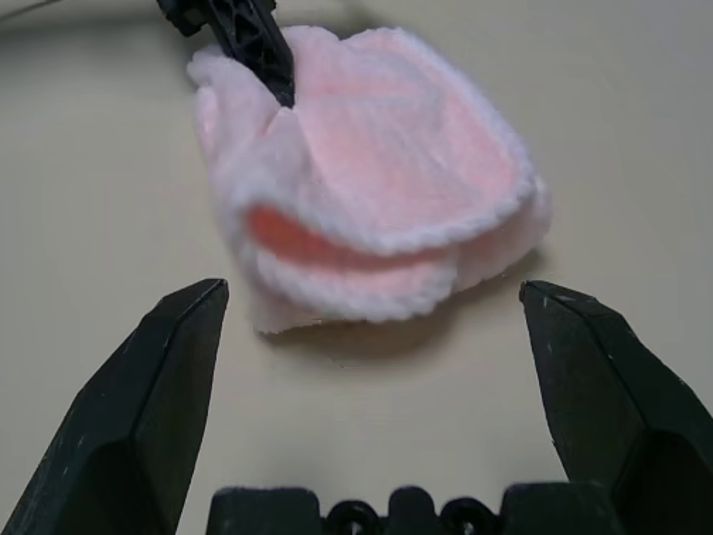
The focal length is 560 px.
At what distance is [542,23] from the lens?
41.5cm

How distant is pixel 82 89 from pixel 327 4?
0.605 ft

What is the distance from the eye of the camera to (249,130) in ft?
0.75

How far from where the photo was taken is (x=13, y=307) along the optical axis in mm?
199

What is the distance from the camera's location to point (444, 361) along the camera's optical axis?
215 mm

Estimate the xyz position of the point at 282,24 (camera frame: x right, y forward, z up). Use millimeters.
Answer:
(-48, 361, 160)

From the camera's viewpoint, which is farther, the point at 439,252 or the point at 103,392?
the point at 439,252

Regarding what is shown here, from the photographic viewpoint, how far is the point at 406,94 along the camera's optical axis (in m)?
0.26

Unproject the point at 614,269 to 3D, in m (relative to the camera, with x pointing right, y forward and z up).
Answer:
(0.118, 0.265, -0.001)

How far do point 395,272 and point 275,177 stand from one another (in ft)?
0.18

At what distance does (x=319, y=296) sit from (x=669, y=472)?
133 millimetres

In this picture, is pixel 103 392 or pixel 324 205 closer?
pixel 103 392

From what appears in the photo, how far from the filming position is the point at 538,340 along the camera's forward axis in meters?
0.12

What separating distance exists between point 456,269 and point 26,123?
21.8cm

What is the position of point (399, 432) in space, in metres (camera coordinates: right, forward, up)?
(0.015, 0.195, -0.056)

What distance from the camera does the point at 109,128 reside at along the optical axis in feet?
0.89

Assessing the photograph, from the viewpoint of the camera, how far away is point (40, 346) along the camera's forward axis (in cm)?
19.2

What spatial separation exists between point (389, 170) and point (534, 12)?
0.28 metres

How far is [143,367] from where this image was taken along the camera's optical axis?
0.290ft

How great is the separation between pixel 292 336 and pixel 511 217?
99 millimetres

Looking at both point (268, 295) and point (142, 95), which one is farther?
point (142, 95)

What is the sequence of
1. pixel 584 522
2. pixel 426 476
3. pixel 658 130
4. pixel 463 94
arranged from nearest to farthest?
1. pixel 584 522
2. pixel 426 476
3. pixel 463 94
4. pixel 658 130

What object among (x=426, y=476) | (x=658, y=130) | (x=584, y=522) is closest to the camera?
(x=584, y=522)
